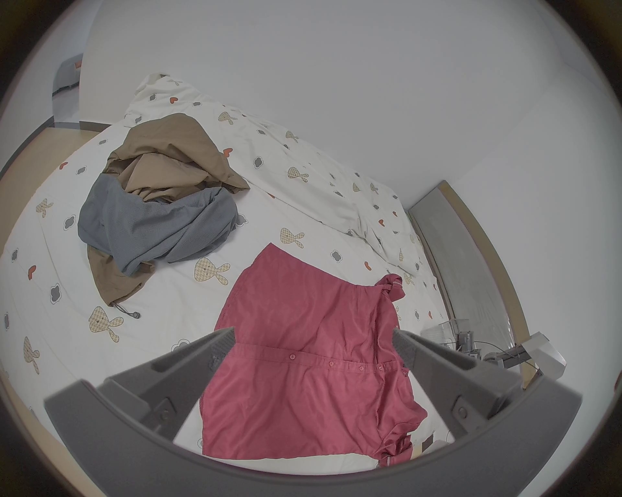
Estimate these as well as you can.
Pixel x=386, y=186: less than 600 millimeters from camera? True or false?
false
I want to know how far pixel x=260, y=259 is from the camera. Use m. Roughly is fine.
0.41 meters
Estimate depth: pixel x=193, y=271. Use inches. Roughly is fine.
12 inches
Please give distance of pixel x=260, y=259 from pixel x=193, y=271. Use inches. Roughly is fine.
6 inches
